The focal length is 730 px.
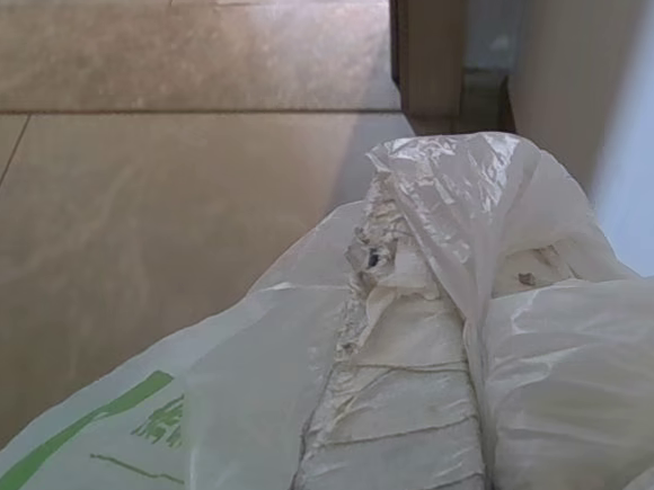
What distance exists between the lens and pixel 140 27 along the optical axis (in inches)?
46.34

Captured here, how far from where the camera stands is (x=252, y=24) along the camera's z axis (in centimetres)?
115.9

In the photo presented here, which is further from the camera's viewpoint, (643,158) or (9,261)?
(9,261)

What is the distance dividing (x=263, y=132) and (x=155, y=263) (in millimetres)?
241

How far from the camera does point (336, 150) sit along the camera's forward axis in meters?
0.990

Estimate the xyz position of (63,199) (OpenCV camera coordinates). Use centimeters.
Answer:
(-34.2, -6.1, 98.1)

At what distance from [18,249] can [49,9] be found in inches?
19.36

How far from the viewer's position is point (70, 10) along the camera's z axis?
3.985 feet

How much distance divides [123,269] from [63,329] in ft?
0.315

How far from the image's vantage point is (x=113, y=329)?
0.861 meters

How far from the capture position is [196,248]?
915 millimetres

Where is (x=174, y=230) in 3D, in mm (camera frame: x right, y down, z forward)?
(-190, -20, 935)

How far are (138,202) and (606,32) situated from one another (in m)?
0.649

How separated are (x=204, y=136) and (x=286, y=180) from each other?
0.147m

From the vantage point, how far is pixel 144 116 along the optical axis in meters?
1.059

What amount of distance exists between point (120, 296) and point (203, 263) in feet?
0.339

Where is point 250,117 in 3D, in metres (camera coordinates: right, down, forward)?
(-0.107, -0.182, 1.038)

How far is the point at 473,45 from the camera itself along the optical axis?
0.916m

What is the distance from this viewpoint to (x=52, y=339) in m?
0.860
